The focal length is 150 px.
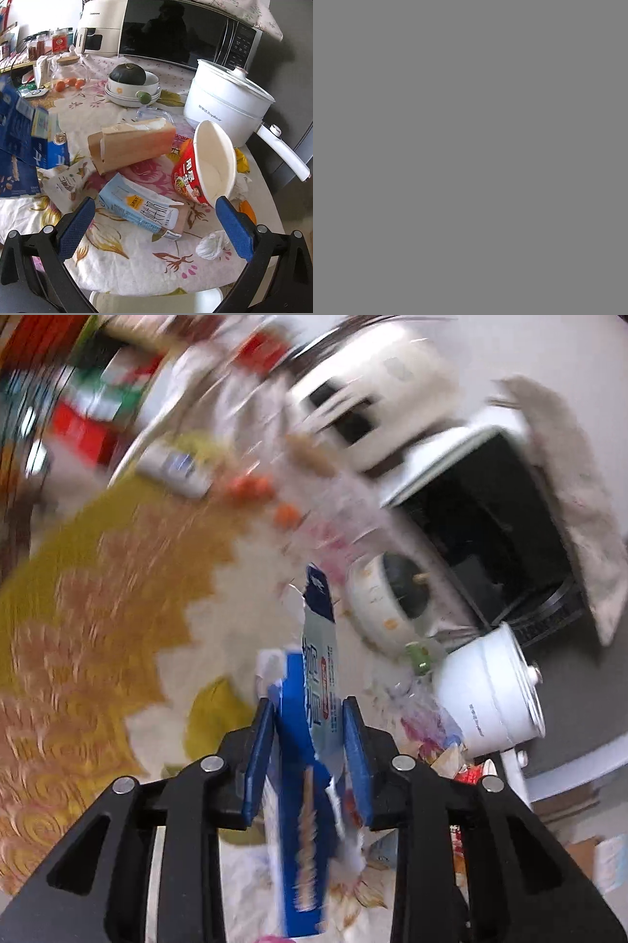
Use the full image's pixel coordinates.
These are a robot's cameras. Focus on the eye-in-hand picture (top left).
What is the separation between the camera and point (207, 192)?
160 mm

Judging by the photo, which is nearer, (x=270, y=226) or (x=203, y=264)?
(x=203, y=264)

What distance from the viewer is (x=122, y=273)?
0.452ft

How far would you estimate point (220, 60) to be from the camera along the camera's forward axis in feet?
1.288

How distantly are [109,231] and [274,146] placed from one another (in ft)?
1.302

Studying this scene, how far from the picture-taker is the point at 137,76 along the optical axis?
0.365 metres

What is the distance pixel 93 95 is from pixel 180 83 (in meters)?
0.324

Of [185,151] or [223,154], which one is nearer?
[223,154]

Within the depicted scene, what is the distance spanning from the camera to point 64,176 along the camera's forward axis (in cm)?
20.4

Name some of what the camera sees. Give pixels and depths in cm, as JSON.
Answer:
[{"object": "red noodle cup", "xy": [204, 166], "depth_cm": 18.1}, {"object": "milk carton", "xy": [137, 205], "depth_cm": 18.4}]

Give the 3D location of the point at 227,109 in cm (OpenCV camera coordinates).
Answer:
(15.3, -10.2, 28.6)

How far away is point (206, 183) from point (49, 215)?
0.226 meters

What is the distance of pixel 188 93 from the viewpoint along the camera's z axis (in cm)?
37.6

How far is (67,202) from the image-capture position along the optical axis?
16.8 cm

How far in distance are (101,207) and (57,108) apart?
330mm

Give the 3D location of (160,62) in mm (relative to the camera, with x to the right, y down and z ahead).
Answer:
(15, -340, 456)

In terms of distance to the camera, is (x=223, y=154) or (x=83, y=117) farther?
(x=83, y=117)

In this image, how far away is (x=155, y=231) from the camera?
0.555ft
